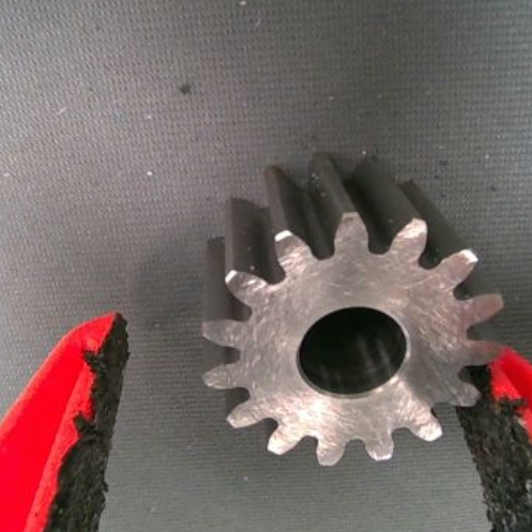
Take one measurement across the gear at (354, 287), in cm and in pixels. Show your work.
Actual size ~ 4.4 cm
Edges: (344, 450), (362, 163)
Apparent size = sqrt((362 - 344)**2 + (450 - 163)**2) = 288 px
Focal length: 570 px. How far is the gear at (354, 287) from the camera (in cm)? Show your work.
Depth = focal length * actual size / apparent size = 570 * 4.4 / 288 = 8.7 cm
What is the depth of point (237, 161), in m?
0.091
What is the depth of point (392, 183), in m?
0.083
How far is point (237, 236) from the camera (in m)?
0.083
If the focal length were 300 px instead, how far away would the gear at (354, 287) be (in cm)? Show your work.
Depth = focal length * actual size / apparent size = 300 * 4.4 / 288 = 4.6 cm
